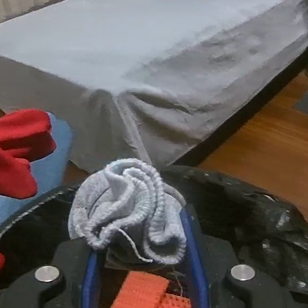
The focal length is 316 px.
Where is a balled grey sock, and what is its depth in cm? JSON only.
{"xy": [128, 215], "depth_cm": 10.0}
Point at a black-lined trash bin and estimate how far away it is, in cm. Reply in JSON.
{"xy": [266, 209], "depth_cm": 26.6}
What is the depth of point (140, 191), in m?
0.11
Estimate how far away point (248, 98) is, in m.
1.18
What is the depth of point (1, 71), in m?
1.44
